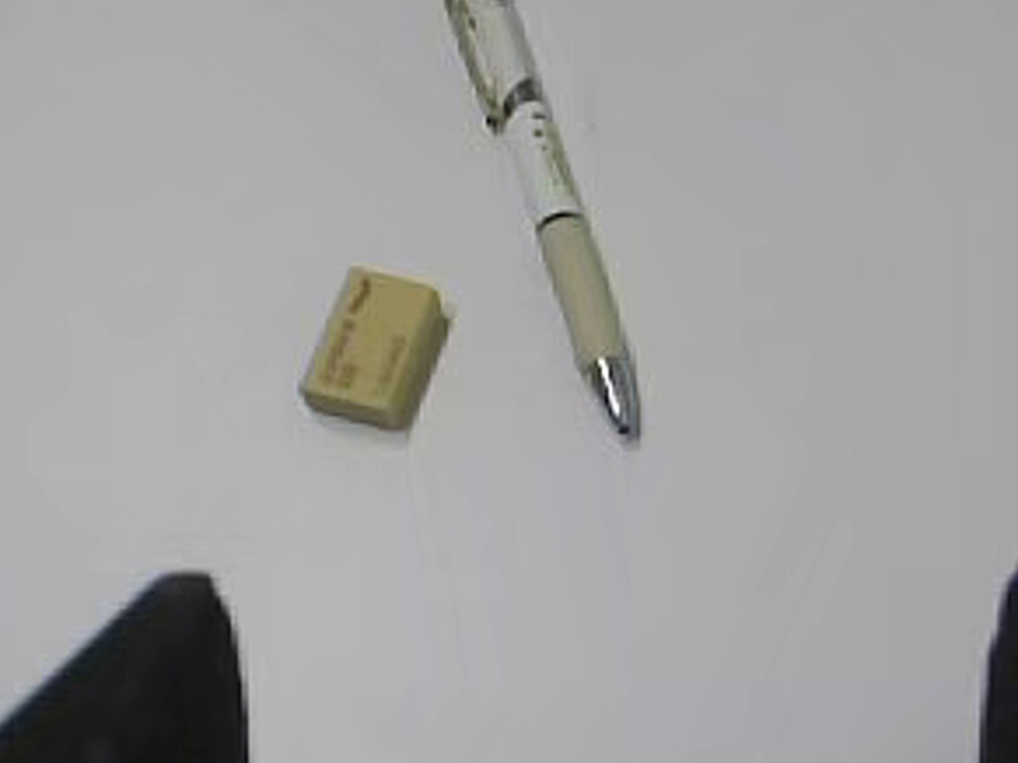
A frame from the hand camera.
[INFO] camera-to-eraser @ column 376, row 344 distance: 37.1 cm
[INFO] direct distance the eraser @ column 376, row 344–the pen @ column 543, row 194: 5.4 cm
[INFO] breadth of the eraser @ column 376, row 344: 2.4 cm
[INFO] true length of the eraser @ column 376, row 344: 3.4 cm
